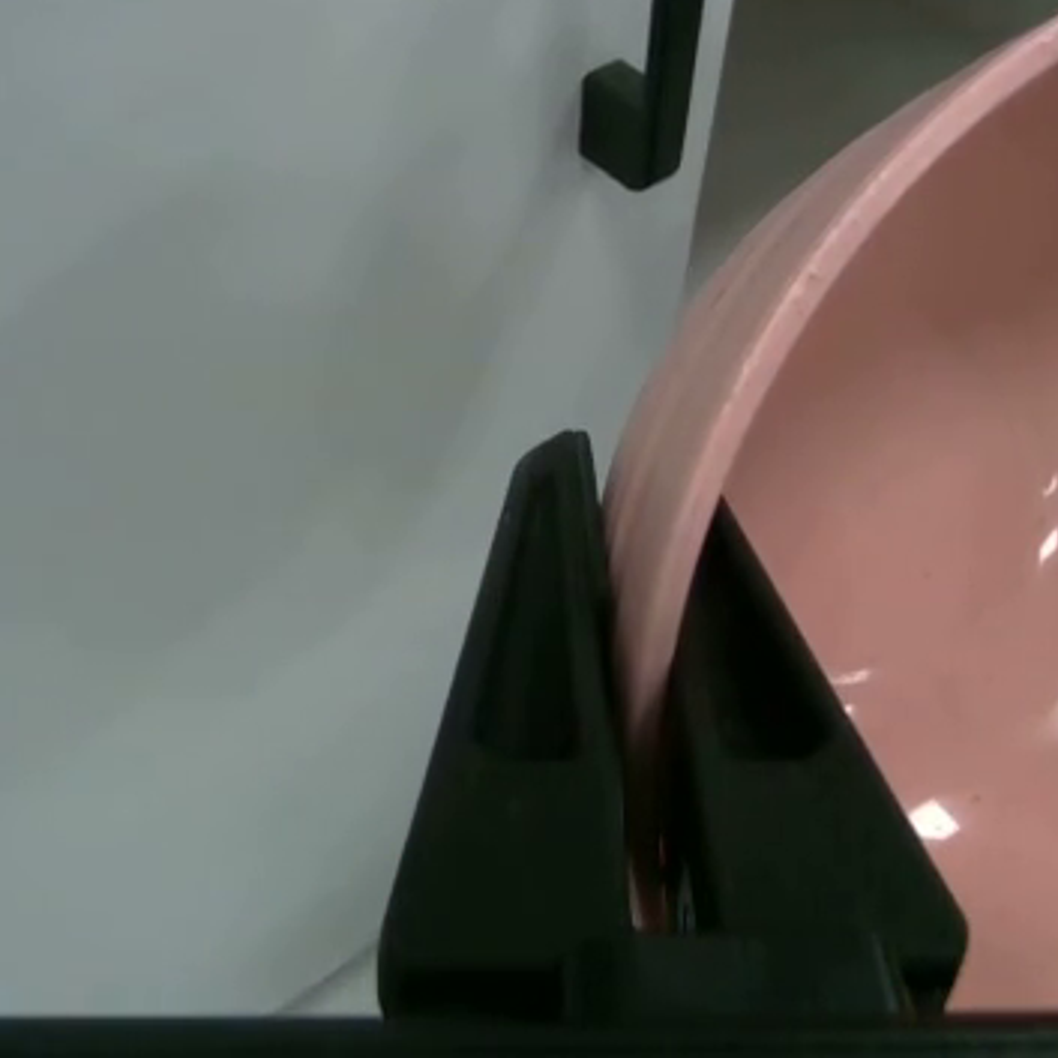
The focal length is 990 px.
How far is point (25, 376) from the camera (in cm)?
18.5
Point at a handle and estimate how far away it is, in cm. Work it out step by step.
Pixel: (636, 103)
Opposite edges: (590, 74), (691, 88)
Span in pixels = sqrt((691 - 590)**2 + (88 - 74)**2) = 102 px
Physical span ~ 2.3 cm
Distance = focal length * physical span / span in pixels = 990 * 2.3 / 102 = 22.3 cm
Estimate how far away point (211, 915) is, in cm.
40.7
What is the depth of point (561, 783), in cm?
8.4
